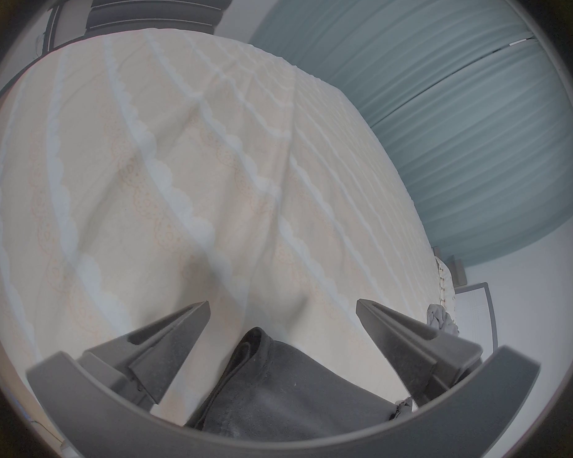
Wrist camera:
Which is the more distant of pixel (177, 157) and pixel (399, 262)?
pixel (399, 262)
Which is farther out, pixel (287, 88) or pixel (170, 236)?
pixel (287, 88)
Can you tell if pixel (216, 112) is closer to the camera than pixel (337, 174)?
yes
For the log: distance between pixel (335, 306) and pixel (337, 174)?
about 21.2 cm
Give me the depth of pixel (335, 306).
about 16.5 cm
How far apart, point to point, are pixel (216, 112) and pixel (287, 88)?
about 23.5 cm
